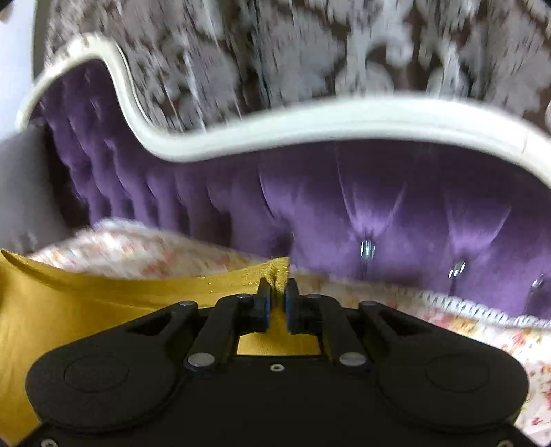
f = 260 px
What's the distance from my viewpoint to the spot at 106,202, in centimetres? 51.0
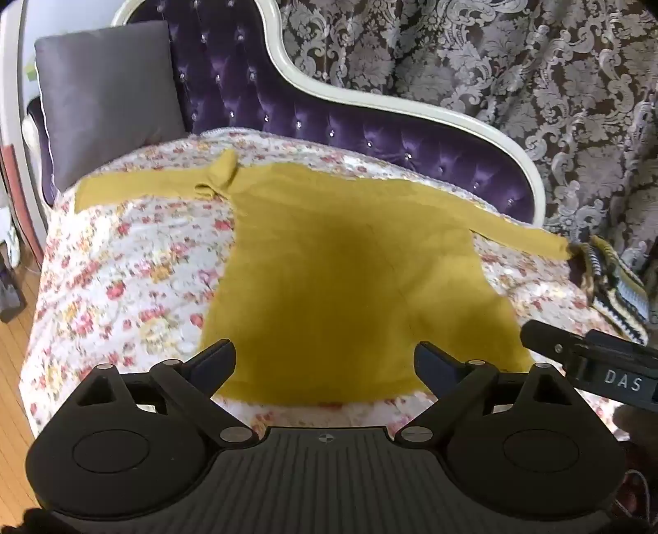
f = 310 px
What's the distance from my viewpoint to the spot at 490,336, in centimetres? 36.0
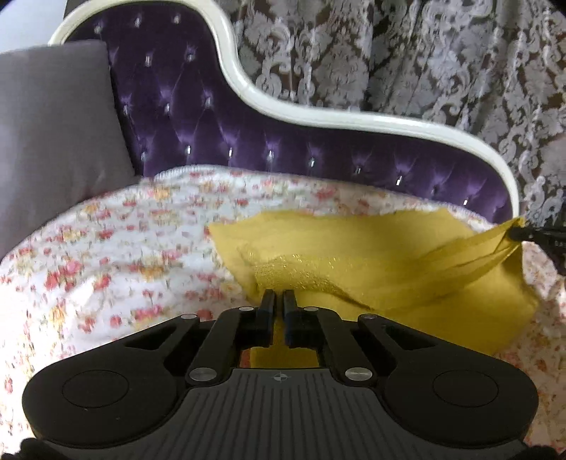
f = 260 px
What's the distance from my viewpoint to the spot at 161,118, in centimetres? 50.1
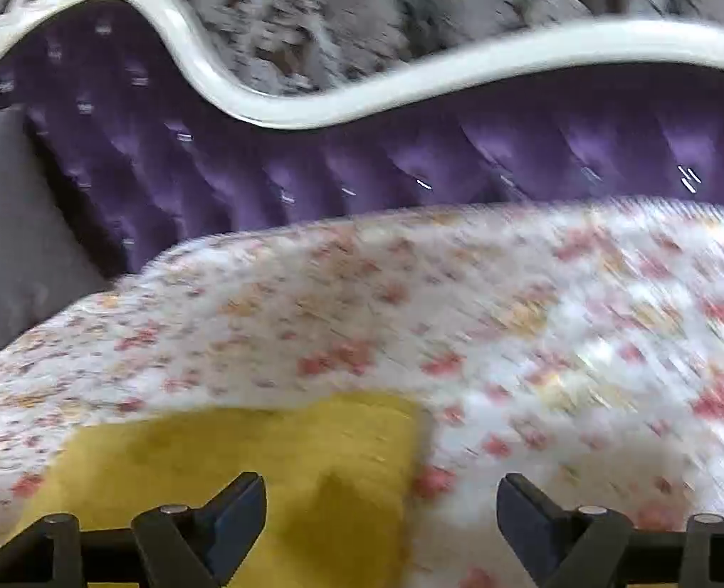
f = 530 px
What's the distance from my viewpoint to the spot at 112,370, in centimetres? 44.4
